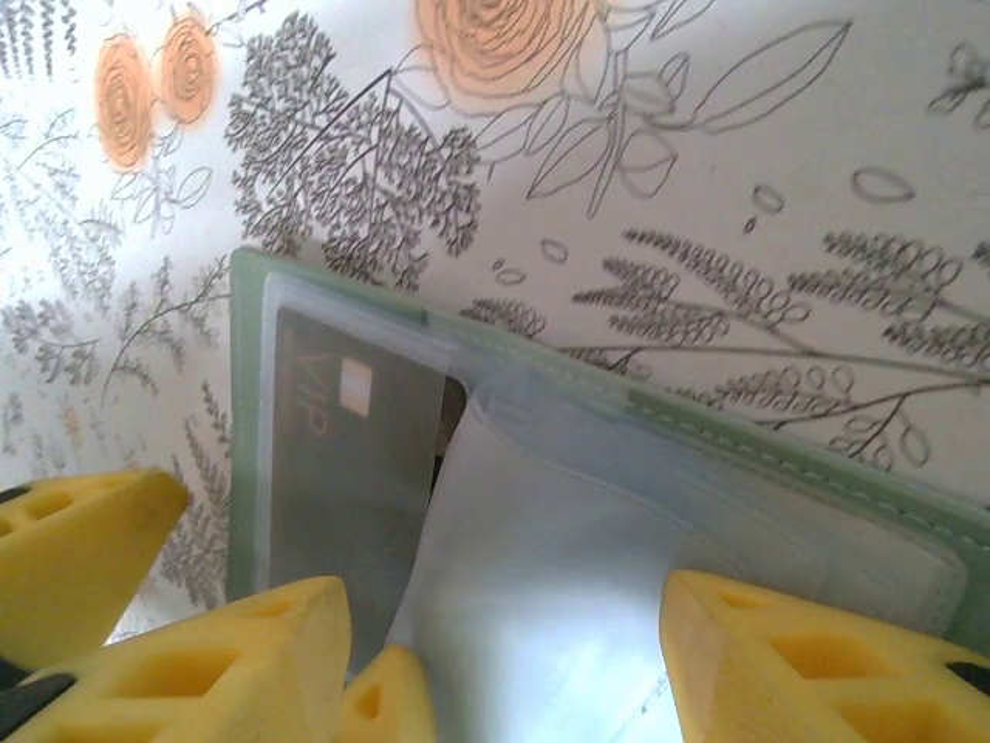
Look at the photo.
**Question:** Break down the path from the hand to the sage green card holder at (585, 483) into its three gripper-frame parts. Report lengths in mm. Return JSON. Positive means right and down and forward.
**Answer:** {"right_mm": 13, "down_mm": -15, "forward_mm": 10}

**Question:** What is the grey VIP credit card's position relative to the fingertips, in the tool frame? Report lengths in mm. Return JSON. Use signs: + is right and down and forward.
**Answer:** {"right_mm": -28, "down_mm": -11, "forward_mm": 38}

